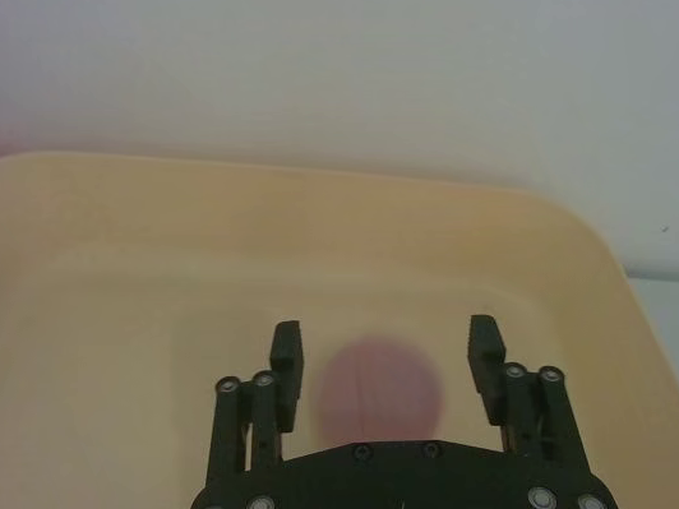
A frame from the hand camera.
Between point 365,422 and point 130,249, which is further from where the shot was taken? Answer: The more distant is point 130,249.
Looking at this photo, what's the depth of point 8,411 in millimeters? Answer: I'd estimate 259 millimeters.
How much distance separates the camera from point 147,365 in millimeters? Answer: The camera is 279 millimeters from point 147,365.
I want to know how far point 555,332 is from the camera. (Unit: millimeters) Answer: 298 millimeters.
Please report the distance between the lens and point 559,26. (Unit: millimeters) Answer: 230 millimeters.
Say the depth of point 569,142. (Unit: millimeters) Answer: It's 282 millimeters away.
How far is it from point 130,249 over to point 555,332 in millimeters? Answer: I get 266 millimeters.
